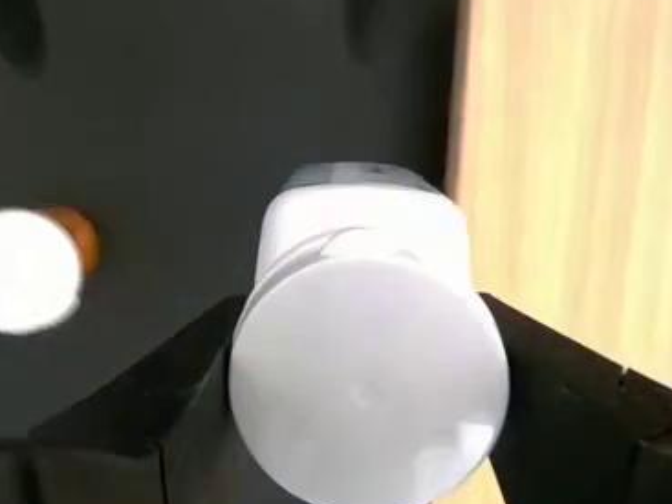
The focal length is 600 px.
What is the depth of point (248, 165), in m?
0.291
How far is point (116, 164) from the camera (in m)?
0.282
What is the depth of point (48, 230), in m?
0.218
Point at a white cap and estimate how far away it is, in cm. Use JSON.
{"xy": [17, 268], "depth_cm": 21.7}
